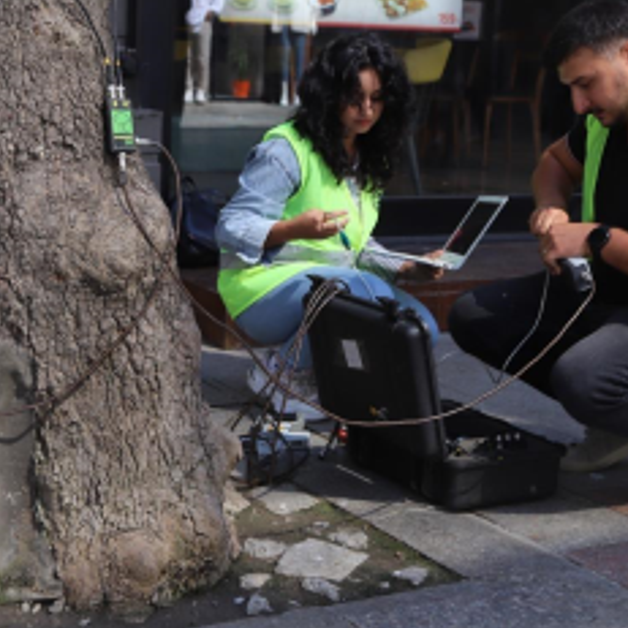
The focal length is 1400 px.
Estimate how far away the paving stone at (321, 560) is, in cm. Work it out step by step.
Endpoints: (282, 554), (364, 562)
Actual size ≈ 23.7 cm
Size in the image = √((364 - 282)² + (562 - 554)²) = 82 px
Distance from the camera = focal length · actual size / size in the image = 1400 · 23.7 / 82 = 404.6 cm
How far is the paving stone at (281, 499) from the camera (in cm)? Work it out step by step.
Endpoints: (251, 494), (319, 501)
Actual size ≈ 22.2 cm
Size in the image = √((319 - 251)² + (501 - 494)²) = 68 px
Distance from the camera = focal length · actual size / size in the image = 1400 · 22.2 / 68 = 457.1 cm
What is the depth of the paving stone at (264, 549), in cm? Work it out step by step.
Endpoints: (242, 543), (286, 549)
Actual size ≈ 13.0 cm
Size in the image = √((286 - 242)² + (549 - 543)²) = 44 px
Distance from the camera = focal length · actual size / size in the image = 1400 · 13.0 / 44 = 413.6 cm
